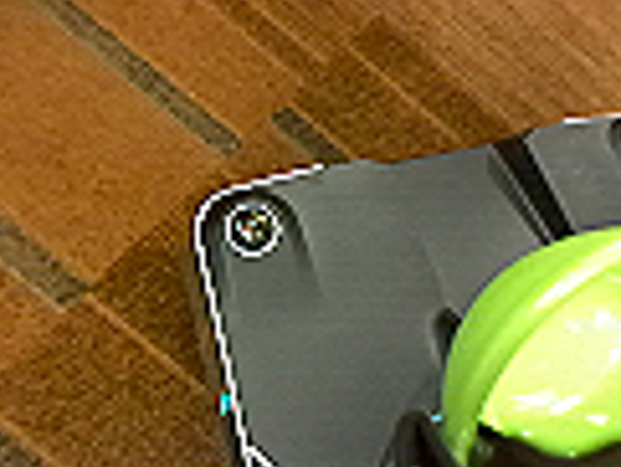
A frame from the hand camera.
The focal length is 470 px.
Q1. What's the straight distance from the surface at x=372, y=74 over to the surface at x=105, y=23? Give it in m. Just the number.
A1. 0.472

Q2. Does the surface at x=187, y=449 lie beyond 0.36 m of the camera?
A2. yes

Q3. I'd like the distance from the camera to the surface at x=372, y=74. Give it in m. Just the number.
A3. 0.894

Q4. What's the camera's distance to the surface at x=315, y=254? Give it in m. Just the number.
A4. 0.477

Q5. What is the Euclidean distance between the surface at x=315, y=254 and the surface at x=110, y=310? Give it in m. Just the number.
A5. 0.375

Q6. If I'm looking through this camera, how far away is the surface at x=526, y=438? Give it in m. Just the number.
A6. 0.138

